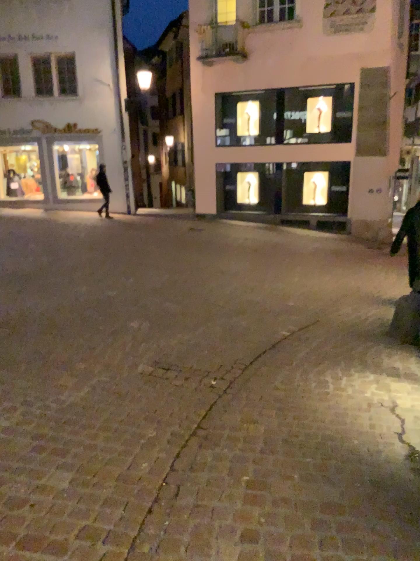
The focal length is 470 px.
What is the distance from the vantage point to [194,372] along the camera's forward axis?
348cm

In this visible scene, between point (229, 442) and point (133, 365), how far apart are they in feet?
4.10

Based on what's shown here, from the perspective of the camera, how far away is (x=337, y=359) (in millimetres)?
3828

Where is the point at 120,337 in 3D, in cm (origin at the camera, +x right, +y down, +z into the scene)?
(-78, 55, 412)

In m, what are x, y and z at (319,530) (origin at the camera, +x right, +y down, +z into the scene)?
(0.42, 0.98, 1.80)

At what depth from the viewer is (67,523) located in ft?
6.05

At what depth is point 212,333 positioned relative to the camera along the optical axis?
443 cm

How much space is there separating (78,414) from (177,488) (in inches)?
34.8

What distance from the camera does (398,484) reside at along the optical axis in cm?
210

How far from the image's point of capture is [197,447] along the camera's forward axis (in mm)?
2436

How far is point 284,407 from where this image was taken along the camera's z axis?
115 inches

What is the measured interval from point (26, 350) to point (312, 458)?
2.40m

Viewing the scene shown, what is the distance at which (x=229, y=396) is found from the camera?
3088 mm

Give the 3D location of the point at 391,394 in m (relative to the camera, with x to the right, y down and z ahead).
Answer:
(1.21, 0.79, 3.10)

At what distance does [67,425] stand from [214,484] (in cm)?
93

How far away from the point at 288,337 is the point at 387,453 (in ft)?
6.88

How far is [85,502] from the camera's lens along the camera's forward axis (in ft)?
6.47
